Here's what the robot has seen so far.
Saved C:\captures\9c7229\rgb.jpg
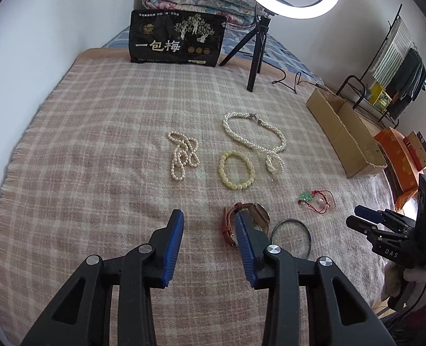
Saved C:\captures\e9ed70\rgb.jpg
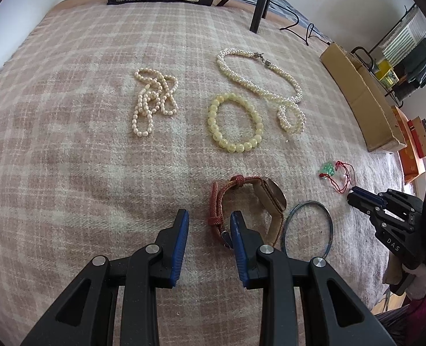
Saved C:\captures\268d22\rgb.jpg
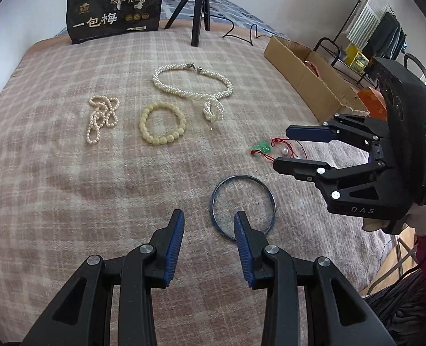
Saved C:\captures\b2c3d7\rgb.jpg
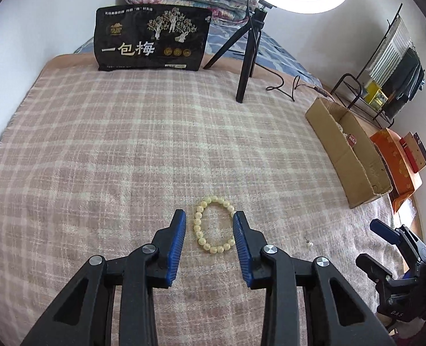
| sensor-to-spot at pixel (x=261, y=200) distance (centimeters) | 22.3 |
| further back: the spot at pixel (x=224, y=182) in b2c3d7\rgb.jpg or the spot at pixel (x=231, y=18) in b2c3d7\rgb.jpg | spot at pixel (x=231, y=18) in b2c3d7\rgb.jpg |
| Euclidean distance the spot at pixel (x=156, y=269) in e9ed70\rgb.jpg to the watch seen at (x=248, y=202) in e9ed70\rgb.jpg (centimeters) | 9.2 |
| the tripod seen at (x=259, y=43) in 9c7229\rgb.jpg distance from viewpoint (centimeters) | 33.0 |
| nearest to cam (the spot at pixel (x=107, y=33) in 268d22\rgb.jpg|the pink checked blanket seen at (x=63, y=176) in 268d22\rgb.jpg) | pink checked blanket seen at (x=63, y=176) in 268d22\rgb.jpg |
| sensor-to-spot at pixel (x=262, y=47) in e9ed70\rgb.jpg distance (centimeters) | 23.0 |
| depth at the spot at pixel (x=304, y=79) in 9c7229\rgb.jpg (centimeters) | 56.8 |
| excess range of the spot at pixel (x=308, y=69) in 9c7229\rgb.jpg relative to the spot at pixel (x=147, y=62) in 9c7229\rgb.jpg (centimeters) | 39.9 |
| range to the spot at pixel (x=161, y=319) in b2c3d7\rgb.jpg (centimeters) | 12.5 |
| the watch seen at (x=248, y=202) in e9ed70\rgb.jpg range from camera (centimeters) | 13.9 |
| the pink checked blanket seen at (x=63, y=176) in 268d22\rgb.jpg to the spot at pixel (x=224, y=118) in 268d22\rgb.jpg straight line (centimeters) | 20.1 |
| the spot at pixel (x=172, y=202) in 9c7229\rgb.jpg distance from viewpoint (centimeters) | 20.5 |
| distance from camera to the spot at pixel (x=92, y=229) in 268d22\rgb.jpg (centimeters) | 12.6 |
